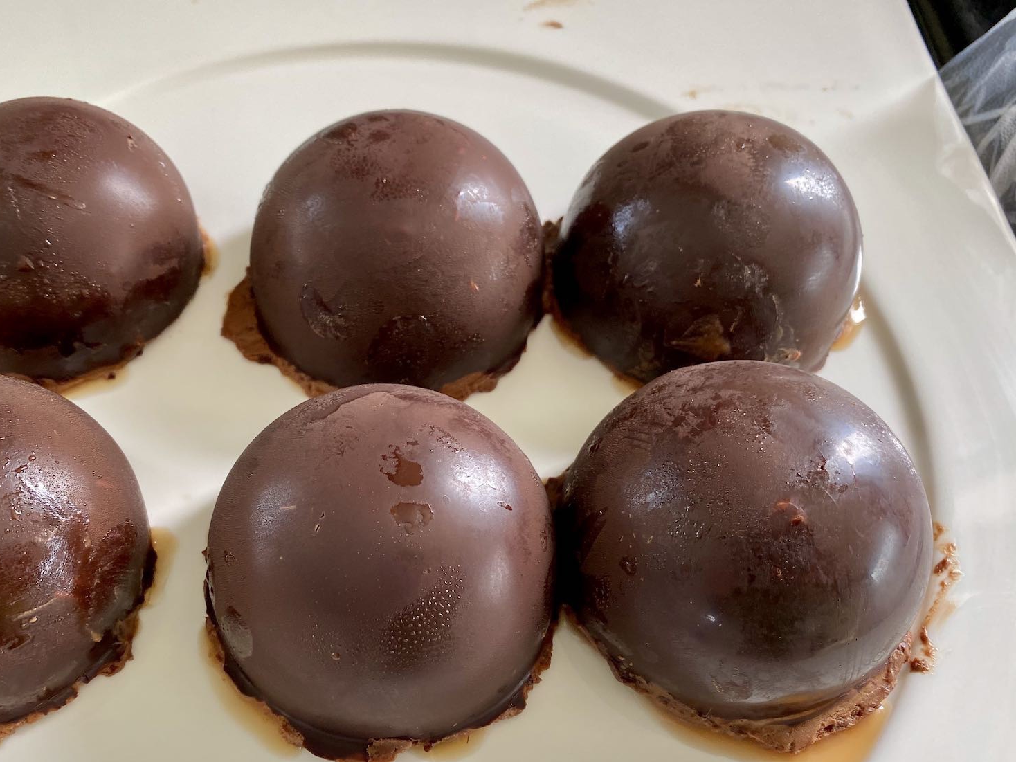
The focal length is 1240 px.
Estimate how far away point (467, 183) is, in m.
0.252
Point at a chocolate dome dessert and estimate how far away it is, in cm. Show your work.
Position in the image: (746, 548)
Edges: (626, 398), (873, 709)
Size in the image = √((873 - 626)² + (709 - 398)²) = 397 px
Real size ≈ 7.0 cm
Depth = focal length × real size / size in the image = 1240 × 7.0 / 397 = 21.9 cm
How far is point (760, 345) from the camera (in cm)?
25.6
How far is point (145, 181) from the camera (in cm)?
26.3
